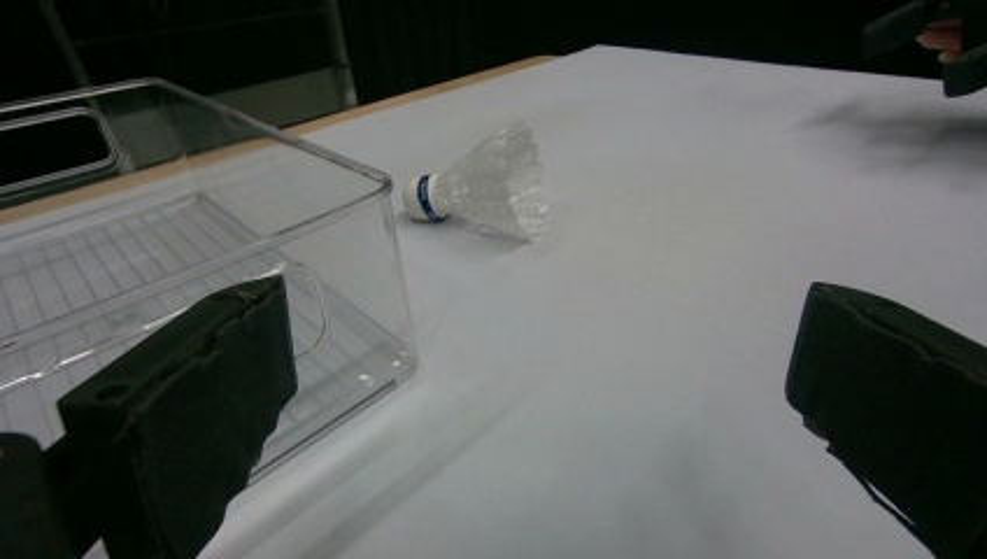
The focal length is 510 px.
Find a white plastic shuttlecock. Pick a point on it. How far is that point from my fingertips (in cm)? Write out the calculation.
Where the fingertips would meet: pixel (539, 308), depth ≈ 11.2 cm
White plastic shuttlecock: pixel (487, 189), depth ≈ 25.9 cm
Ahead = object depth - fingertip depth = 25.9 - 11.2 = 14.7 cm
Right of the fingertips ≈ -1.2 cm
Down from the fingertips ≈ -5.2 cm
Straight-line distance = √(ahead² + right² + down²) = √(14.7² + (-1.2)² + (-5.2)²) = 15.6 cm
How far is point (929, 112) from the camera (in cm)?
41.6
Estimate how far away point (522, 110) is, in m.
0.459
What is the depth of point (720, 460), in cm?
15.8
